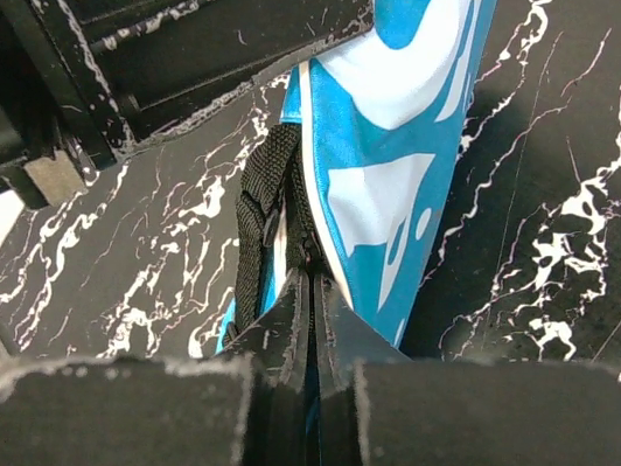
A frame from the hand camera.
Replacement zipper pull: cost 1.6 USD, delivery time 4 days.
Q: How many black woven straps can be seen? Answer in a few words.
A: One strap
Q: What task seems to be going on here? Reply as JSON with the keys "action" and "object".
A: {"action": "gripping or handling at the zipper", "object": "blue and white patterned bag or pouch"}
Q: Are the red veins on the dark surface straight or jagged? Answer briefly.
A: Jagged, but they're white, not red
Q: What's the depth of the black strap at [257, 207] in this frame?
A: 136 mm
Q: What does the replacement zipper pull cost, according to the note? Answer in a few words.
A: 1.6 USD
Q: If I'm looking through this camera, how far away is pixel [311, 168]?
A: 125 mm
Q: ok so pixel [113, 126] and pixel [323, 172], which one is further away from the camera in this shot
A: Pixel [323, 172]
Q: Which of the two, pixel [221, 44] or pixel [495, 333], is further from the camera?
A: Pixel [495, 333]
